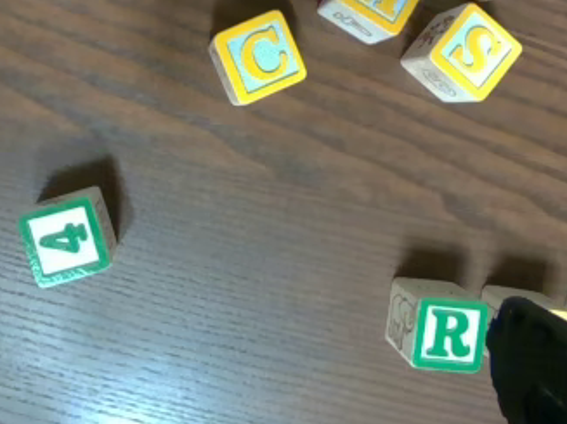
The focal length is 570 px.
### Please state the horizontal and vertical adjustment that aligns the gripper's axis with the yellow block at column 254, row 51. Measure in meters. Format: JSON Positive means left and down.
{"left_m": -0.016, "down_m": -0.003}

